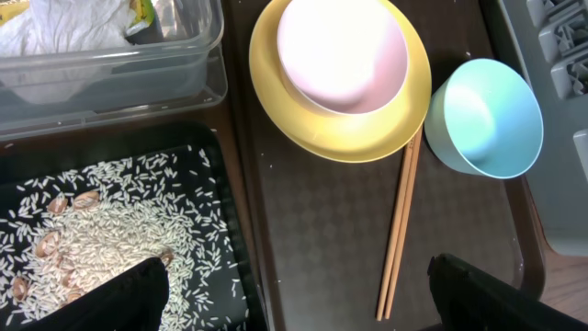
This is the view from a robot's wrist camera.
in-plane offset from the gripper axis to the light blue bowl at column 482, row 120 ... 8.3 inches right; 1.1 inches down.
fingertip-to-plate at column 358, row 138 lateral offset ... 2.4 inches right.
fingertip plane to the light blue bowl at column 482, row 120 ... 9.9 inches.
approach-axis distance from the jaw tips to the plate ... 8.1 inches.
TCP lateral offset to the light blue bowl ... 8.3 inches right.
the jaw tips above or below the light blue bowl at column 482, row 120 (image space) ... Below.
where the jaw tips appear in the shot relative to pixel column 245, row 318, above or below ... Above.
